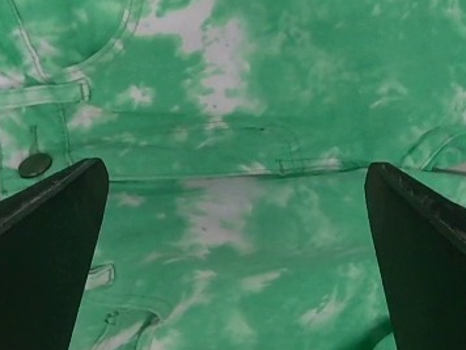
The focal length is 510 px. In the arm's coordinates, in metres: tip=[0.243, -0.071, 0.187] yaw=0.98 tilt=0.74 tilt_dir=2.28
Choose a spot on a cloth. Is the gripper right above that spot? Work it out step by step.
Cloth: at (241, 15)
Spot straight below the gripper: (184, 94)
Error right in the picture ~ 0.035 m
Error up in the picture ~ 0.045 m
Picture right, in the arm's axes = (cos(yaw), sin(yaw)) = (cos(0.98), sin(0.98)) = (0.557, 0.830)
Picture up, in the arm's axes = (-sin(yaw), cos(yaw)) = (-0.830, 0.557)
Move = error right * picture right + error up * picture up = 0.035 * (0.557, 0.830) + 0.045 * (-0.830, 0.557) = (-0.018, 0.054) m
Target = tip + move = (0.243, -0.071) + (-0.018, 0.054) = (0.225, -0.017) m
Distance to move = sqrt((-0.018)**2 + 0.054**2) = 0.057 m
Lined up (within 0.02 m)? 0.057 >= 0.02, so no
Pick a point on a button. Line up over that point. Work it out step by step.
Button: at (34, 165)
Spot straight below the gripper: (184, 94)
Error right in the picture ~ -0.085 m
Error up in the picture ~ -0.038 m
Picture right, in the arm's axes = (cos(yaw), sin(yaw)) = (cos(0.98), sin(0.98)) = (0.557, 0.830)
Picture up, in the arm's axes = (-sin(yaw), cos(yaw)) = (-0.830, 0.557)
Move = error right * picture right + error up * picture up = -0.085 * (0.557, 0.830) + (-0.038) * (-0.830, 0.557) = (-0.016, -0.092) m
Target = tip + move = (0.243, -0.071) + (-0.016, -0.092) = (0.227, -0.163) m
Distance to move = sqrt((-0.016)**2 + (-0.092)**2) = 0.093 m
Lined up to begin with (within 0.02 m)? 0.093 >= 0.02, so no
